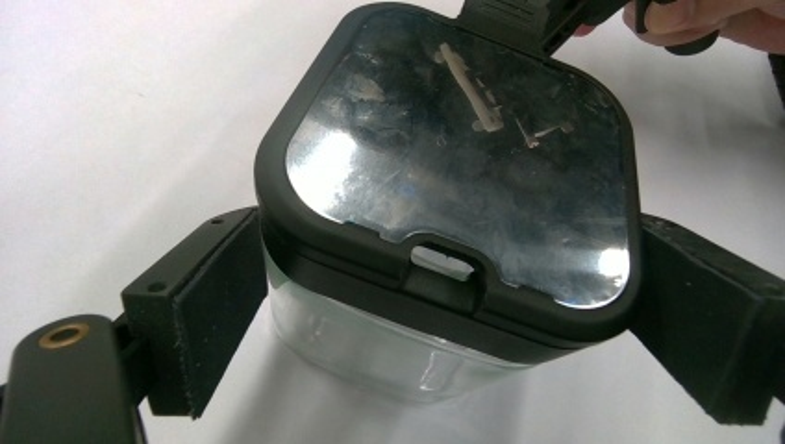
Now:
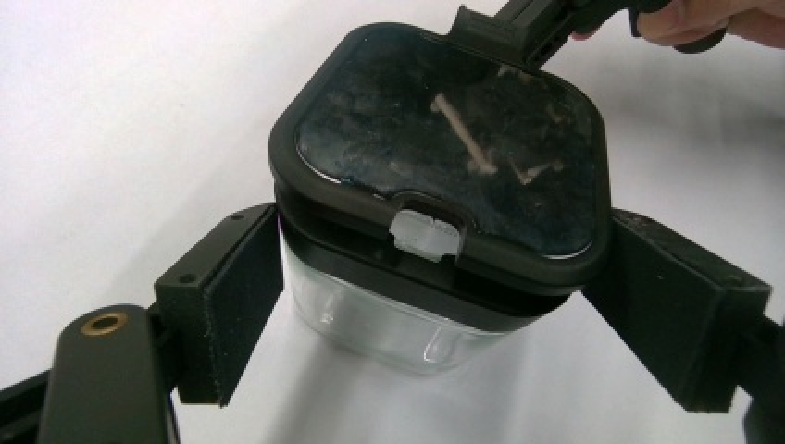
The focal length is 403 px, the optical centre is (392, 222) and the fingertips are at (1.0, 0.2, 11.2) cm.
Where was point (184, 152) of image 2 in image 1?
[144, 149]
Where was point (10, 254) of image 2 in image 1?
out of view
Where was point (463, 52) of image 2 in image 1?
[477, 41]
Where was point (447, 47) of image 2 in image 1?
[457, 34]
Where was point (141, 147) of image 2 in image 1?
[91, 142]
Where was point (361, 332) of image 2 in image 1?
[353, 358]
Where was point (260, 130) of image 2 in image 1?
[234, 126]
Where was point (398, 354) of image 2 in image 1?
[393, 381]
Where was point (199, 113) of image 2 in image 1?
[161, 105]
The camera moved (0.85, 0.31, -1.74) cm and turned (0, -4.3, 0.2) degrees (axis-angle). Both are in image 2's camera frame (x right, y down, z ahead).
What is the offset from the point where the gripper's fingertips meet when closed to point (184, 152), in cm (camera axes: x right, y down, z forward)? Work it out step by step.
Same point in image 1: (144, 149)
Lens distortion: small
Corrected for the turn = (144, 149) rotated by (0, 4.3, -0.2) degrees = (184, 153)
Disparity in y = 153 - 152 = 1 px, too small to triangulate
Depth ≈ 18.9 cm
Right of the camera = (x - centre x) × depth / focal length = (184 - 392) × 18.9 / 403 = -9.8 cm
Down from the camera = (y - centre y) × depth / focal length = (152 - 222) × 18.9 / 403 = -3.3 cm
Offset = (right, down, depth) - fingertips = (-9.8, -3.3, 18.9) - (1.0, 0.2, 11.2) = (-10.8, -3.5, 7.7) cm
If I closed now, would that point be between the fingertips? no
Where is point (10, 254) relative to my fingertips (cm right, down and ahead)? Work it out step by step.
Same point in image 1: out of view, so can't triangulate
Depth ≈ 15.4 cm
Right of the camera ≈ -14.8 cm
Down from the camera ≈ 1.2 cm
Offset = (right, down, depth) - fingertips = (-14.8, 1.2, 15.4) - (1.0, 0.2, 11.2) = (-15.8, 1.0, 4.2) cm
If I closed now, would that point be between the fingertips? no
